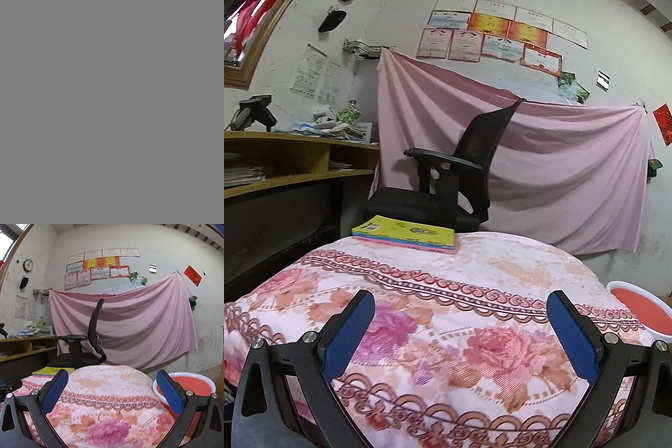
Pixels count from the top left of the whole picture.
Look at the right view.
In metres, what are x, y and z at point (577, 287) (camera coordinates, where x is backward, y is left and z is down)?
(-0.323, -0.236, 0.114)

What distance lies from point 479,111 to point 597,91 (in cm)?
91.9

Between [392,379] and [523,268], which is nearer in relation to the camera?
[392,379]

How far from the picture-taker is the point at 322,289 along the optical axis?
21.3 cm

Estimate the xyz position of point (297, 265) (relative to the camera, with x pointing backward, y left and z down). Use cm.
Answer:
(-26.6, 23.5, 6.1)

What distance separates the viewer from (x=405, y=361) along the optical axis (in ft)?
0.493

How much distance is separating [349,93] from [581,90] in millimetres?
1567

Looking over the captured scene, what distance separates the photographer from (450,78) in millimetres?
1019

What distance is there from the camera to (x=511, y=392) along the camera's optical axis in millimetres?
128

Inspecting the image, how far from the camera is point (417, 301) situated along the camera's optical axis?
0.237m

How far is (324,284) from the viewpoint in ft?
0.733

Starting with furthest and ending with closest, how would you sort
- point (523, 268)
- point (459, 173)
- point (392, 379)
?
point (459, 173) → point (523, 268) → point (392, 379)

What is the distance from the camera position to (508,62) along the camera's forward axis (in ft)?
3.349

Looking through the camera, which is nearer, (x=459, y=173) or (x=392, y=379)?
(x=392, y=379)

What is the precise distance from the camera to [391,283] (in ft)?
0.855

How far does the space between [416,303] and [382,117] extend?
44.18 inches

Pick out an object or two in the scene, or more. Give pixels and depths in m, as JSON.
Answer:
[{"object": "yellow cover", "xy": [405, 234], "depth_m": 0.422}, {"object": "black office chair", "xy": [457, 179], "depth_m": 0.634}, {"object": "pink floral cloth", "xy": [443, 275], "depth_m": 0.299}]

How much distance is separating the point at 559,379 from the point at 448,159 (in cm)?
56.8
